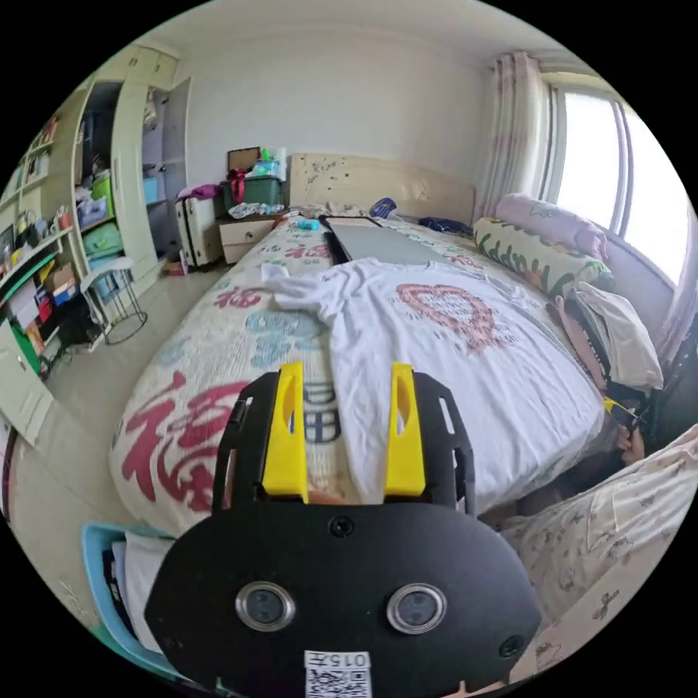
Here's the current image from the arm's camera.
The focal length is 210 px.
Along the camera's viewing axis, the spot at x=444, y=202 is 2.68 m out.
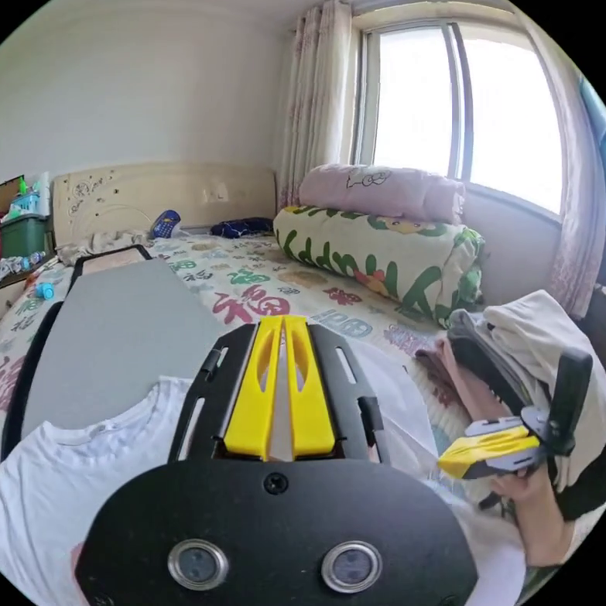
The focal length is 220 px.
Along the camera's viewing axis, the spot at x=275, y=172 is 2.77 m out.
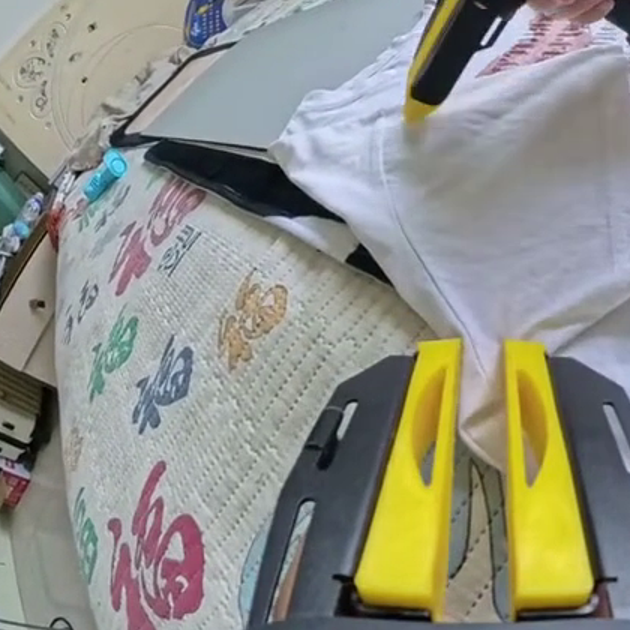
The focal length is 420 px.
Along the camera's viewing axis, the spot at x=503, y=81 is 0.36 m out.
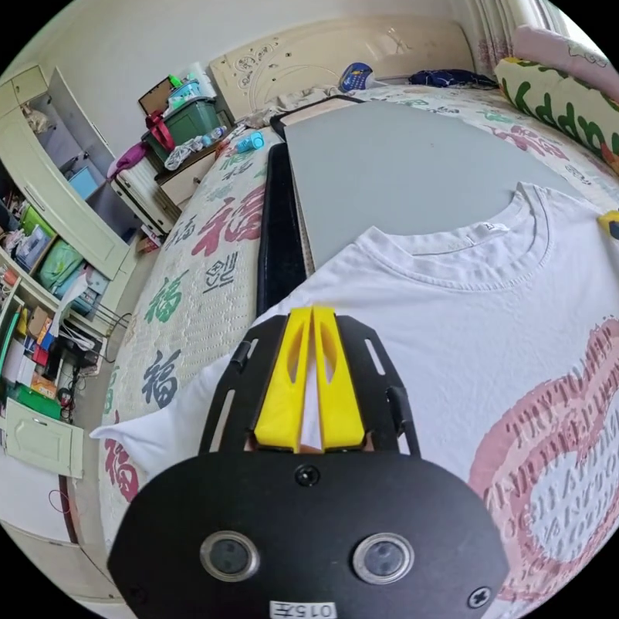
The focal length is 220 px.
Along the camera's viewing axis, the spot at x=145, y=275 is 2.14 m out.
